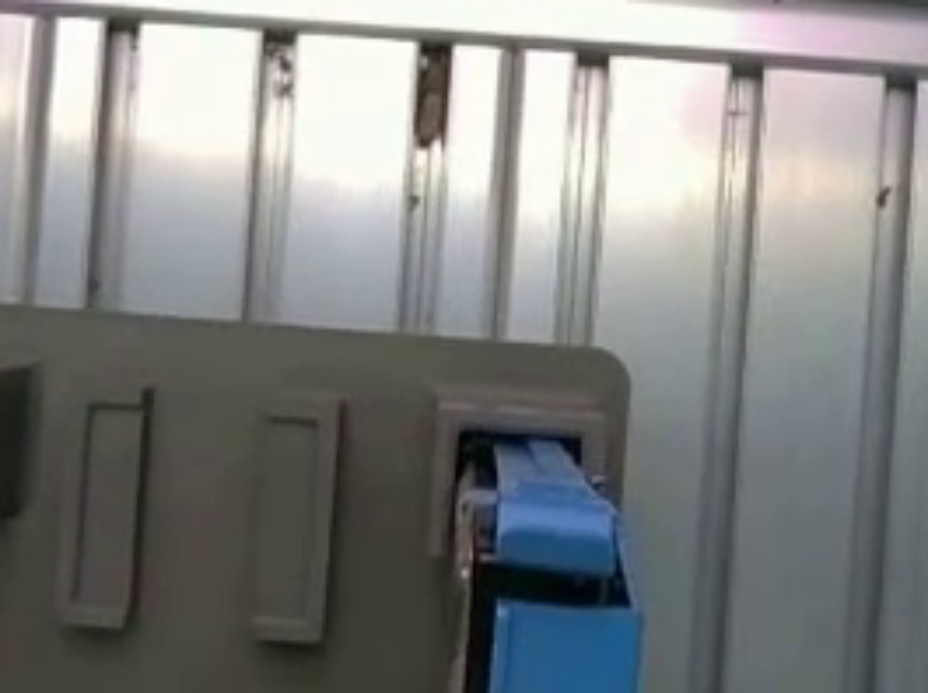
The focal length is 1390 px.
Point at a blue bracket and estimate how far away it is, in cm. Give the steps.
Position in the image: (562, 656)
Endpoints: (494, 617), (637, 621)
Span in the image = √((637 − 494)² + (621 − 617)²) = 143 px
Real span ≈ 2.0 cm
Distance from the camera = focal length × real span ÷ span in the image = 1390 × 2.0 ÷ 143 = 19.4 cm
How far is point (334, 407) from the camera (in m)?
0.336
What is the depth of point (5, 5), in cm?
35.4
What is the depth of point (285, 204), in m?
0.357
